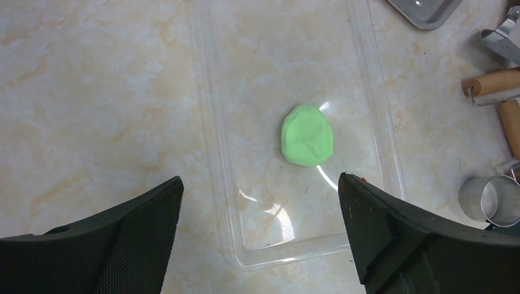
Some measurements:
(1) Is the wooden roller located at column 495, row 82 positioned to the left or right of the gripper in this frame?
Solution: right
(2) I'm aiming for the dough located at column 308, row 136: left or right from here?
Solution: right
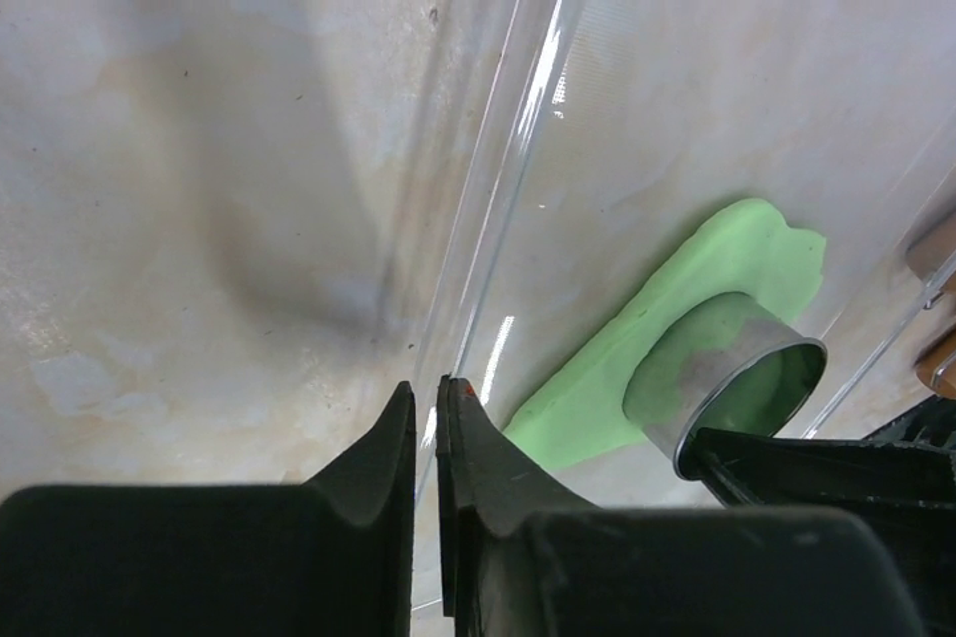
(3) Is the wooden roller located at column 932, row 251 positioned to the left or right of the gripper in this frame?
Solution: right
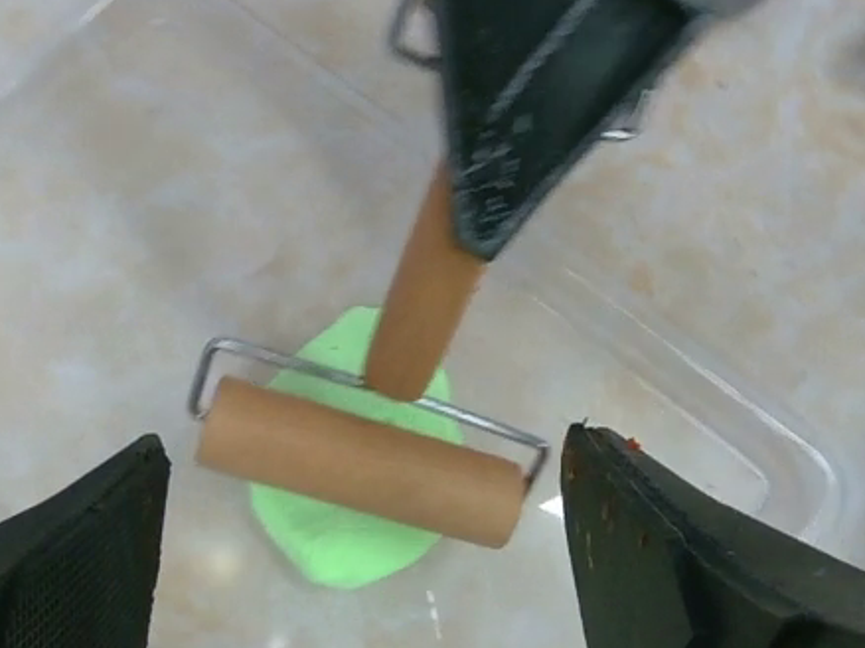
(4) Is the roller located at column 279, row 441 positioned to the left or right of the gripper in this frame?
Solution: left
